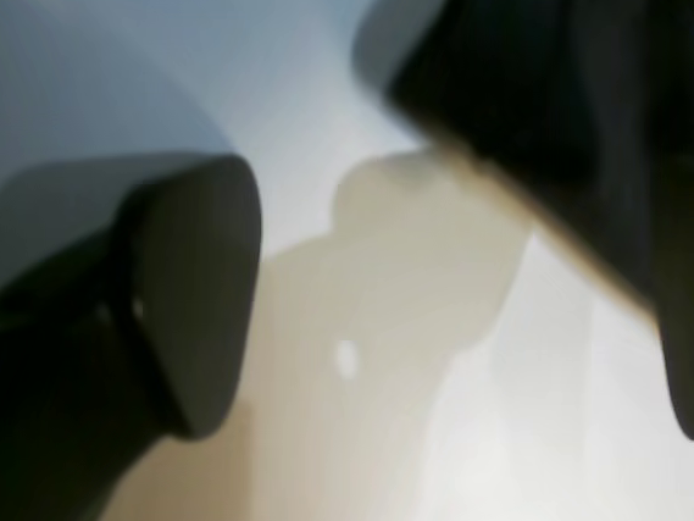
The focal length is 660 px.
farther from lens, the point at x=536, y=276 or the point at x=62, y=134:
The point at x=536, y=276
Distance (the point at x=283, y=478, the point at x=398, y=194):
2 in
the point at x=398, y=194 depth value:
5 in
range to the point at x=659, y=414:
5 in
the point at x=536, y=276 distance from the point at x=659, y=414:
2 in
real distance the point at x=62, y=134 to the point at x=345, y=517:
3 in
camera range to the point at x=345, y=517:
5 in
